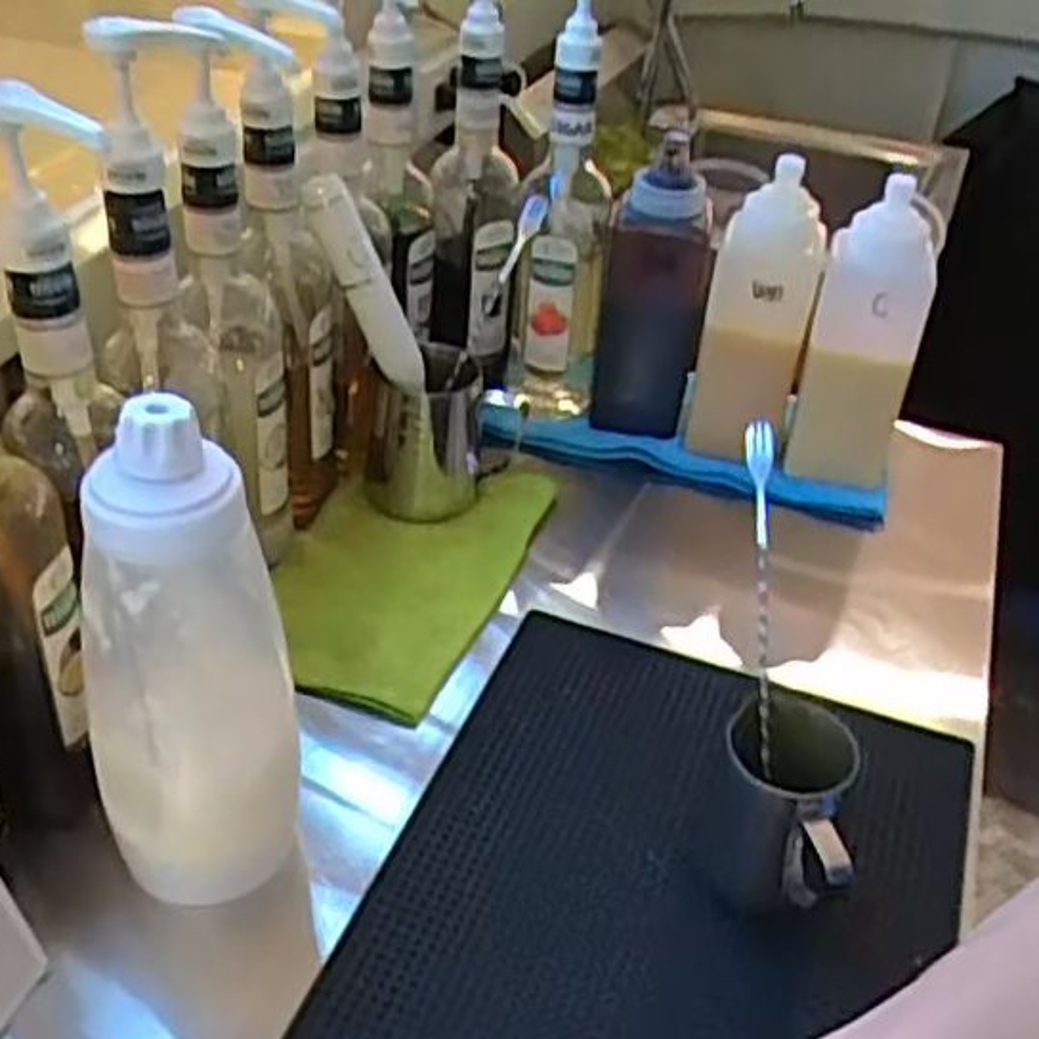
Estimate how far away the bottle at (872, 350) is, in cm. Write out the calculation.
Edge pixels: (904, 172), (828, 481)
Real span ≈ 25.0 cm
Apparent span = √((904 - 828)² + (481 - 172)²) = 318 px
Focal length ≈ 1170 px
Depth = focal length · real span / apparent span = 1170 · 25.0 / 318 = 92.0 cm
